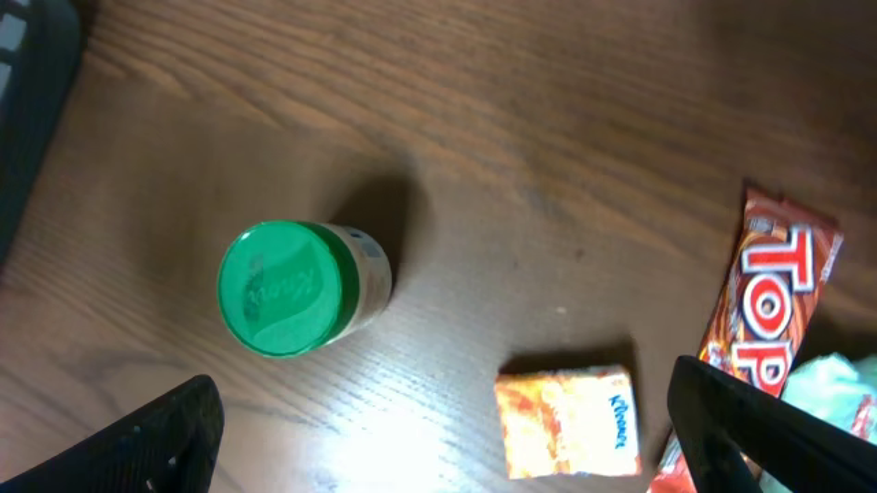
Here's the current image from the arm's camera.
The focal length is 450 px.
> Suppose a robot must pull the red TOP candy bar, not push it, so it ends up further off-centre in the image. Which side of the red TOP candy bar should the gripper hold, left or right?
right
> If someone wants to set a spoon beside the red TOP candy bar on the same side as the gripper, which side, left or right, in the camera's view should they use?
left
